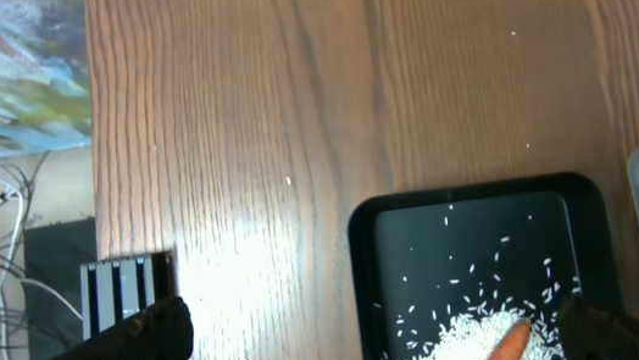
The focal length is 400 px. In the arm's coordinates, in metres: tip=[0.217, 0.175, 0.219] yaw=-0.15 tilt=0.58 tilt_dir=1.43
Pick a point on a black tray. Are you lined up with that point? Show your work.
Black tray: pixel (382, 261)
Spot straight below the gripper: (373, 255)
Error right in the picture ≈ 0.008 m
Error up in the picture ≈ -0.005 m
Picture right, in the arm's axes = (cos(yaw), sin(yaw)) = (cos(-0.15), sin(-0.15)) = (0.989, -0.149)
Picture up, in the arm's axes = (-sin(yaw), cos(yaw)) = (0.149, 0.989)
Move = error right × picture right + error up × picture up = 0.008 × (0.989, -0.149) + (-0.005) × (0.149, 0.989) = (0.007, -0.006) m
Target = tip + move = (0.217, 0.175) + (0.007, -0.006) = (0.224, 0.169) m
Length of the move = √(0.007² + (-0.006)²) = 0.009 m
Lined up (within 0.02 m)? 0.009 < 0.02, so yes
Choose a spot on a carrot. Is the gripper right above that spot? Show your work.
Carrot: pixel (505, 354)
Spot straight below the gripper: (373, 255)
Error right in the picture ≈ 0.099 m
Error up in the picture ≈ -0.071 m
Picture right, in the arm's axes = (cos(yaw), sin(yaw)) = (cos(-0.15), sin(-0.15)) = (0.989, -0.149)
Picture up, in the arm's axes = (-sin(yaw), cos(yaw)) = (0.149, 0.989)
Move = error right × picture right + error up × picture up = 0.099 × (0.989, -0.149) + (-0.071) × (0.149, 0.989) = (0.087, -0.085) m
Target = tip + move = (0.217, 0.175) + (0.087, -0.085) = (0.304, 0.090) m
Length of the move = √(0.087² + (-0.085)²) = 0.122 m
Lined up (within 0.02 m)? 0.122 ≥ 0.02, so no
